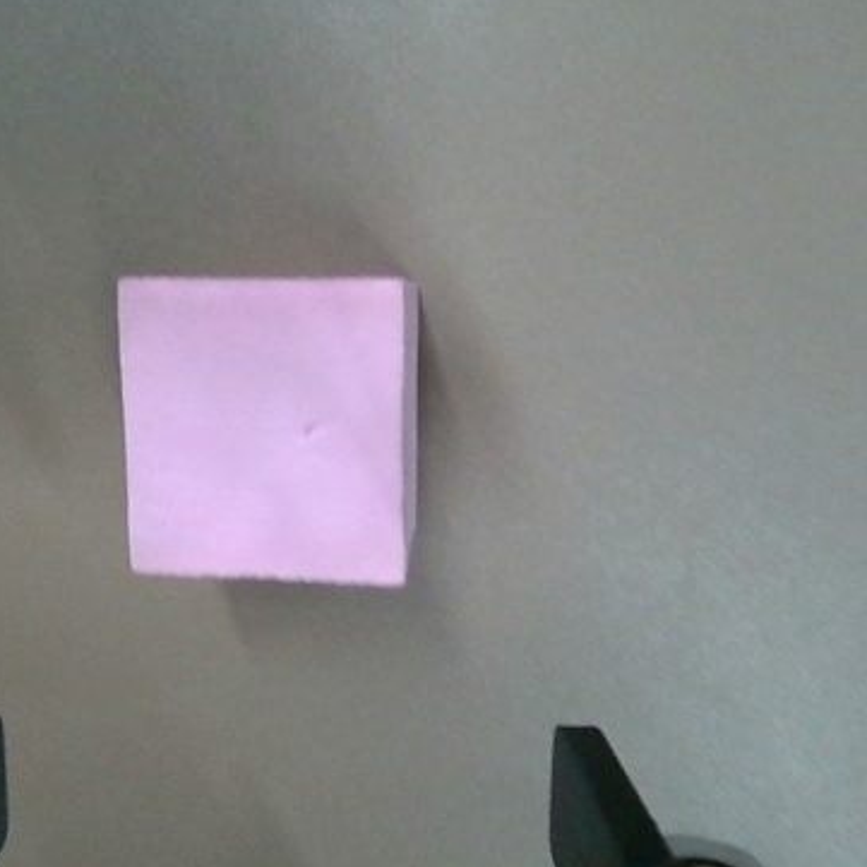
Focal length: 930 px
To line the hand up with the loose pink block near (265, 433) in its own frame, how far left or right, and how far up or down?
left: 5 millimeters, up: 57 millimeters

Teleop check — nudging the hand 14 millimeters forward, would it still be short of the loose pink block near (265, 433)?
yes

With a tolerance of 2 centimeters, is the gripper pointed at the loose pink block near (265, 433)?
no

